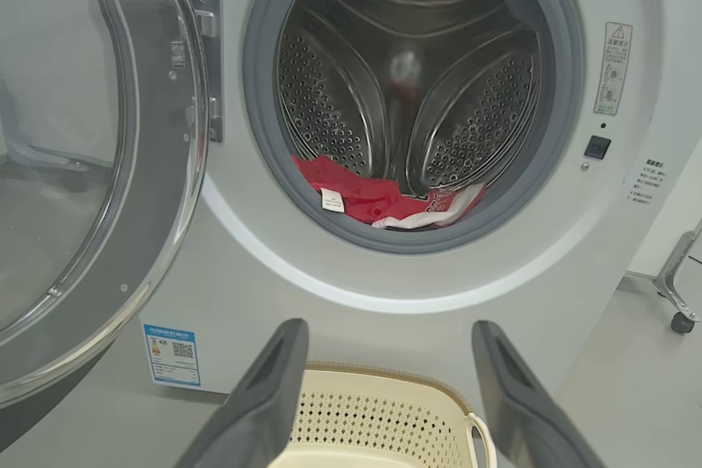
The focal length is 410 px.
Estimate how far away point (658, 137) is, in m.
0.382
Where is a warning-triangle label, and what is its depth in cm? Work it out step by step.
Location: (612, 68)
Endpoints: (606, 114), (620, 24)
Size in the image = √((620 - 606)² + (114 - 24)²) = 91 px
Actual size ≈ 7.4 cm
Distance from the camera = focal length × actual size / size in the image = 410 × 7.4 / 91 = 33.3 cm
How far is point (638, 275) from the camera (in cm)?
109.8
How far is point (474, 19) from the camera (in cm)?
53.2
